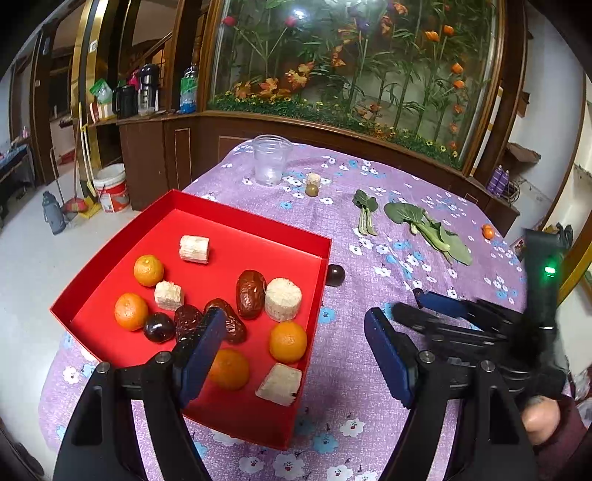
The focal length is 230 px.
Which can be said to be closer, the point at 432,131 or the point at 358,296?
the point at 358,296

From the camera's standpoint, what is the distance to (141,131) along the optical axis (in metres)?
1.05

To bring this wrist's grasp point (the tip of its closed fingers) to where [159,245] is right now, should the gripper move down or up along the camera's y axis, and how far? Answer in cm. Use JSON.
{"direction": "up", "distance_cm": 3.9}

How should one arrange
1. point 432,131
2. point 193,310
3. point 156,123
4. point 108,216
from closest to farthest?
point 193,310 → point 156,123 → point 432,131 → point 108,216

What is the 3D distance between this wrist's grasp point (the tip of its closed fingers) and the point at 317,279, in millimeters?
138

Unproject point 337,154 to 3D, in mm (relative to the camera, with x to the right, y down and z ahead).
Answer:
(127, -287, 641)

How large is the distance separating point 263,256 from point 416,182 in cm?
61.0

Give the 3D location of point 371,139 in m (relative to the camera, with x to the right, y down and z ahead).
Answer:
(0.446, -0.644, 1.166)

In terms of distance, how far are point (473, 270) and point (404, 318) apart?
31.0 cm

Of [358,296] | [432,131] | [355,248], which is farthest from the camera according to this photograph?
[432,131]

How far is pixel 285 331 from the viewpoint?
0.17 meters

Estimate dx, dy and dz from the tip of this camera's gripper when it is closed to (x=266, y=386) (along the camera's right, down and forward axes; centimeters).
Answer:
(-2.1, 6.3, 1.0)

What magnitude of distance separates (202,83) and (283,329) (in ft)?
4.81

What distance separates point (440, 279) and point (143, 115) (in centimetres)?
165.4

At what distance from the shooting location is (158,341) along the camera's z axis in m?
0.16

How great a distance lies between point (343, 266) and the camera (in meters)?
0.29

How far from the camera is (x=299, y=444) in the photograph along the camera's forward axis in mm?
129

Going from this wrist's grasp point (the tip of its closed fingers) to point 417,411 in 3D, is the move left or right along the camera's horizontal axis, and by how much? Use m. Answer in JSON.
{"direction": "right", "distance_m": 0.035}

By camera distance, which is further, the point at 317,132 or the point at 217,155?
the point at 217,155

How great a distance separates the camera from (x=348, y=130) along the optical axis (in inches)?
46.85

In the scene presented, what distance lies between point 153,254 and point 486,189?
6.085 feet

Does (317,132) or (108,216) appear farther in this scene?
(108,216)

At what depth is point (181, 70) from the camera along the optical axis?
3.128ft

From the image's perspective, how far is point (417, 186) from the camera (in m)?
0.62

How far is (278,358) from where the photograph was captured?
0.17 meters

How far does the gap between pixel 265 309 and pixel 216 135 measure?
1.36 m

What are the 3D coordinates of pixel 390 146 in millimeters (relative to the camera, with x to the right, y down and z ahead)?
(567, -609, 1167)
